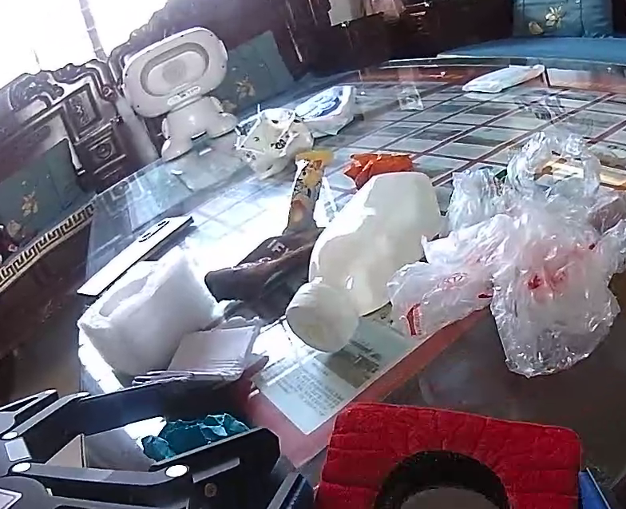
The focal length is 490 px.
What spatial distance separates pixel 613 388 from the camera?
0.618ft

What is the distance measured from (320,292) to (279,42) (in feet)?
7.579

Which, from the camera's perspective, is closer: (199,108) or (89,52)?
(199,108)

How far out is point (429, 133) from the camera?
0.611 meters

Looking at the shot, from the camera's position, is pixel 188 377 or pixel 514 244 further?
pixel 188 377

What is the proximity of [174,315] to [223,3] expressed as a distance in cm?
224.6

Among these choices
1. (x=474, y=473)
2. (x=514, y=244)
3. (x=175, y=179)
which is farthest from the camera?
(x=175, y=179)

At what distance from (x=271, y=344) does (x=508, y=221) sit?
0.568 ft

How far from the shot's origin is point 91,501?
121mm

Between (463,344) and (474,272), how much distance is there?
0.160 ft

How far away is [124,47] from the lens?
2.094 metres

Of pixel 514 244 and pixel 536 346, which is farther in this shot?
pixel 514 244

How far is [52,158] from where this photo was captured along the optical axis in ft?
6.528

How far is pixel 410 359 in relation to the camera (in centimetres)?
25.8

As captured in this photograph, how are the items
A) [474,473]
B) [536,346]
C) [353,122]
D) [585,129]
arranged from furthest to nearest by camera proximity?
[353,122] > [585,129] > [536,346] > [474,473]

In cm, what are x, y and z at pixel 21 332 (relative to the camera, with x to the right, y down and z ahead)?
(-113.5, 21.9, 163.1)

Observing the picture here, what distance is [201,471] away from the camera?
15.0 centimetres

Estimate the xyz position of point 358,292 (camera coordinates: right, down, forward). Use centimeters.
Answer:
(2.6, 2.1, 27.9)

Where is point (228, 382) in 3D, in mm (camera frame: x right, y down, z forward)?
(-56, 78, 303)

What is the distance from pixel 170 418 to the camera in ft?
0.849

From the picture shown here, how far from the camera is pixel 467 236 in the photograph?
24.0 cm

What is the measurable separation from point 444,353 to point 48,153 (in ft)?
7.345

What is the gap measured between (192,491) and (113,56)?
2.410 metres
